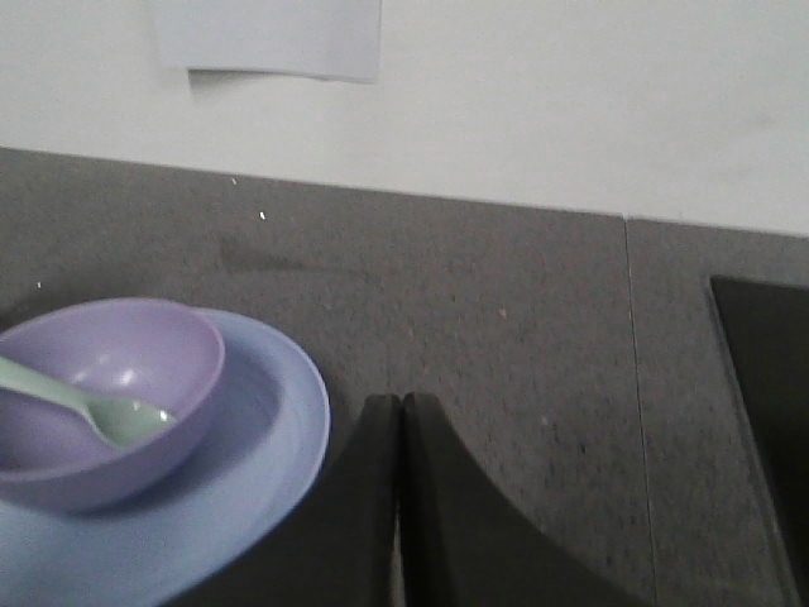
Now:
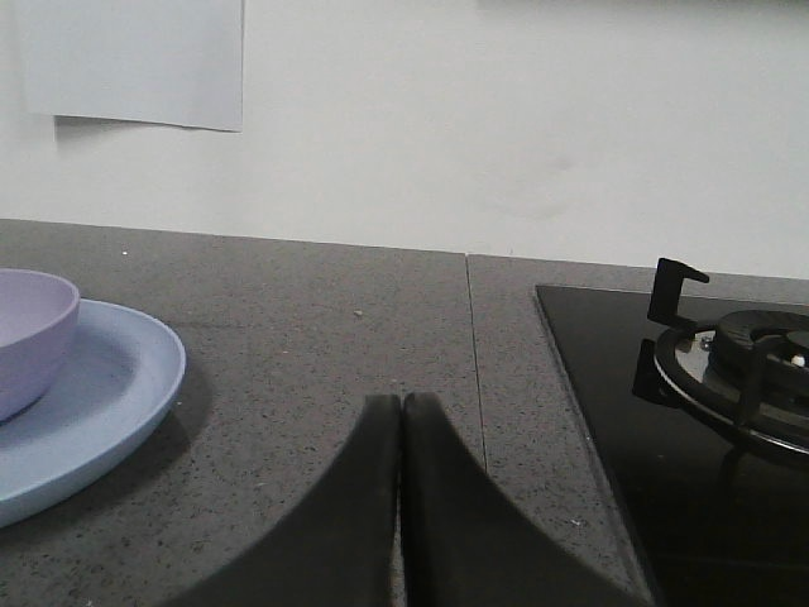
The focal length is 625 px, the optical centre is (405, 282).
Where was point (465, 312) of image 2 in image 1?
[624, 315]
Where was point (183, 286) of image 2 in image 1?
[321, 268]
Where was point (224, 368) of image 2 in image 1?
[366, 396]
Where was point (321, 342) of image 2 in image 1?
[464, 358]
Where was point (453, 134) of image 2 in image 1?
[620, 80]
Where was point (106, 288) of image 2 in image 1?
[249, 271]
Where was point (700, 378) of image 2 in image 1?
out of view
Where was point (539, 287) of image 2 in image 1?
[715, 281]
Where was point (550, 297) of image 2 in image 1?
[729, 295]
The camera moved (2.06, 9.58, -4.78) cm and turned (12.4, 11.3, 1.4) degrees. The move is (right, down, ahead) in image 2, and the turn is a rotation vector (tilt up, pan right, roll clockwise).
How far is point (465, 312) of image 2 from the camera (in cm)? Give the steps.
Same point in image 1: (624, 315)
Lens distortion: small
With the camera's turn undone = (624, 315) rotated by (-12.4, -11.3, -1.4) degrees = (500, 446)
Disparity in y = 446 - 312 = 134 px
Pixels from centre = 446 - 282 = 164 px
Depth = (focal length · move down - pixels from centre · move ahead) / disparity = (625 · 9.58 - 164 · (-4.78)) / 134 = (5987.5 - (-783.92)) / 134 = 6771.42 / 134 = 50.5 cm
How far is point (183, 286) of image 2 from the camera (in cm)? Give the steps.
Same point in image 1: (321, 268)
Lens distortion: small
With the camera's turn undone = (321, 268) rotated by (-12.4, -11.3, -1.4) degrees = (188, 412)
Disparity in y = 412 - 286 = 126 px
Pixels from centre = 412 - 282 = 130 px
Depth = (focal length · move down - pixels from centre · move ahead) / disparity = (625 · 9.58 - 130 · (-4.78)) / 126 = (5987.5 - (-621.4)) / 126 = 6608.9 / 126 = 52.5 cm
